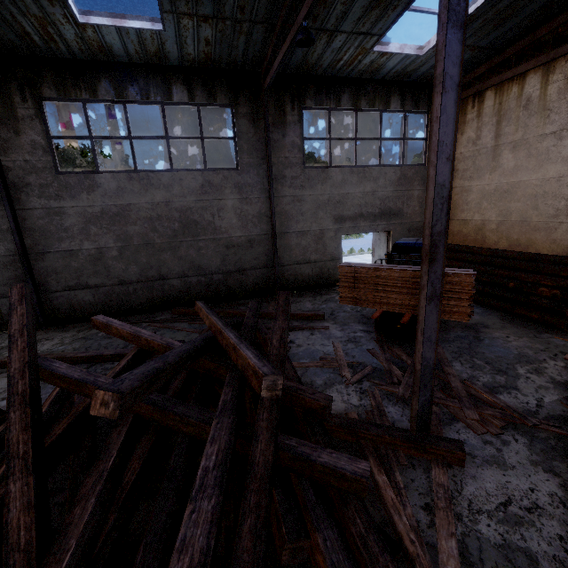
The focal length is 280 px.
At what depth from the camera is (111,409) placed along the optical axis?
2465 mm

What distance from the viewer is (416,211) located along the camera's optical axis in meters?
12.5

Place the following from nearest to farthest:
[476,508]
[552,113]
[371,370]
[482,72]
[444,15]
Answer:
[444,15]
[476,508]
[371,370]
[552,113]
[482,72]

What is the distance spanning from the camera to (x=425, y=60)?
9.79 m

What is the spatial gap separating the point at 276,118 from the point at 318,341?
25.8 ft

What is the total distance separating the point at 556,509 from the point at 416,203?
11.4 meters

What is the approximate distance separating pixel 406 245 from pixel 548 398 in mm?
4156

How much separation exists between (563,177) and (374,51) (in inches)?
275

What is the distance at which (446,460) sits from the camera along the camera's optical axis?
12.4ft

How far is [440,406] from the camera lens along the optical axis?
15.9 feet

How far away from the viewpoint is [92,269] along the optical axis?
31.2ft

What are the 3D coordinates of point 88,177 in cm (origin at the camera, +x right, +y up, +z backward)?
(-613, 332, -889)

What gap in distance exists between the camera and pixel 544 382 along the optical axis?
5.33m

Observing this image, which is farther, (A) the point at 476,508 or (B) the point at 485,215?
(B) the point at 485,215

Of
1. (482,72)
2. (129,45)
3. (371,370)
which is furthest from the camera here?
(482,72)

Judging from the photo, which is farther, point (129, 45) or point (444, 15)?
point (129, 45)

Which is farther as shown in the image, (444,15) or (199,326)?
(199,326)

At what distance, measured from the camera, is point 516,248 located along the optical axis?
1023 cm

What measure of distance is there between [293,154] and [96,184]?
666 cm

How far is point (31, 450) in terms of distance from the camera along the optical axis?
3.01m

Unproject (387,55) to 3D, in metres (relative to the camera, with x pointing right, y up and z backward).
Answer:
(3.38, 7.48, -9.30)

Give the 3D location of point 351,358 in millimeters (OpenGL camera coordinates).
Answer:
(1538, -1722, -6520)

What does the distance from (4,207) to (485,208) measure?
16300 millimetres
